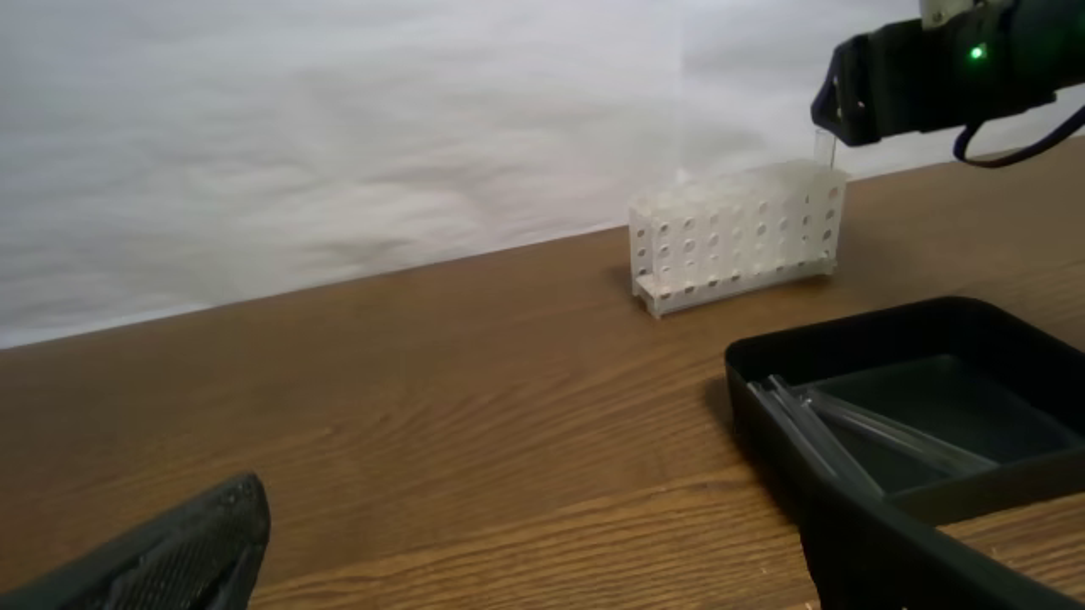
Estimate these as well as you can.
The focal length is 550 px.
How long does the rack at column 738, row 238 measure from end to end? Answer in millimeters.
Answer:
188 mm
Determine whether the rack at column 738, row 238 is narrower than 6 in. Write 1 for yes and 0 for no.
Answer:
1
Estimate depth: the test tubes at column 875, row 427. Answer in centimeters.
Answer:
33.0 cm
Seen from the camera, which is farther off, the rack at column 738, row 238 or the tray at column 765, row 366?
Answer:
The rack
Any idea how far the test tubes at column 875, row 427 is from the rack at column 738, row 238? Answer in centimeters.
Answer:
19.2 cm
